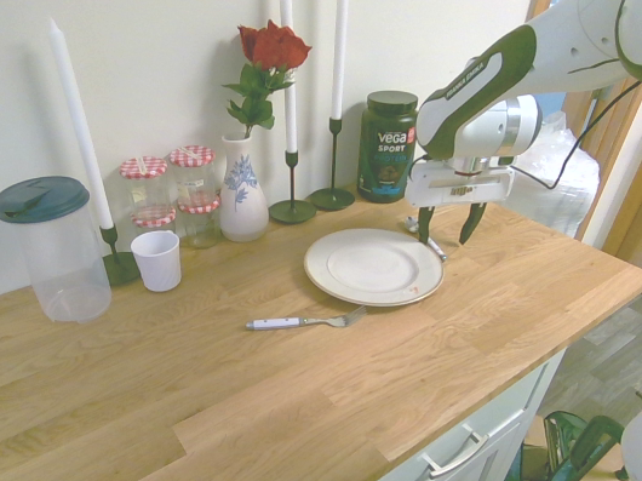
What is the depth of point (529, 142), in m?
0.693
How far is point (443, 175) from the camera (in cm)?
84.1
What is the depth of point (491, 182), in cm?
86.9
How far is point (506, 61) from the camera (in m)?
0.532
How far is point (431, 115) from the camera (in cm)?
68.0
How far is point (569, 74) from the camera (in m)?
0.501
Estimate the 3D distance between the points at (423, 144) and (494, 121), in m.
0.100
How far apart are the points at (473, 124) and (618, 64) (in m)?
0.216
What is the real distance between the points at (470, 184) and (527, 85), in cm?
33.6
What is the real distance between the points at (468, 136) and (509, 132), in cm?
6.0
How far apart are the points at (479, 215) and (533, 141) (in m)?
0.233
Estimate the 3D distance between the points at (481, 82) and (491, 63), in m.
0.023
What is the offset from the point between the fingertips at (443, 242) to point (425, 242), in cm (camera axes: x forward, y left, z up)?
-2.0, 4.3, -0.2
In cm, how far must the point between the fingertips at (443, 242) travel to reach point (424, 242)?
5.0
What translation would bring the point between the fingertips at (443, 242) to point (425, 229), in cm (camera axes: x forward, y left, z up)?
-4.1, 4.9, 2.2
